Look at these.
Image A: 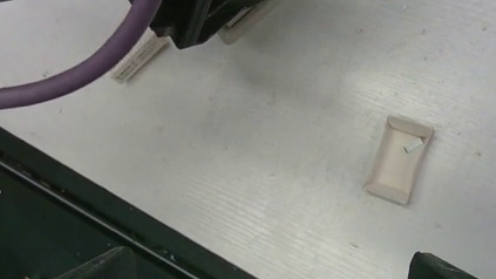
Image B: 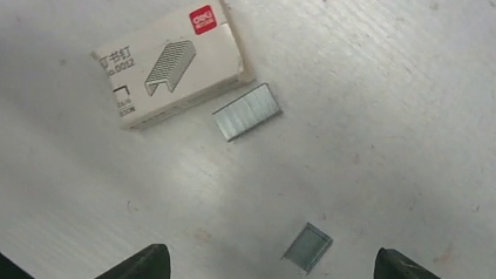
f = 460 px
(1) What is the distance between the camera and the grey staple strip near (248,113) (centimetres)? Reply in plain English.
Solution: 18.0 centimetres from the camera.
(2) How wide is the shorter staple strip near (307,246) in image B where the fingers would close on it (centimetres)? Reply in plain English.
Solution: Just about 1.3 centimetres.
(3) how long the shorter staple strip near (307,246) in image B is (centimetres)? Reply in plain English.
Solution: Best guess, 1.8 centimetres.
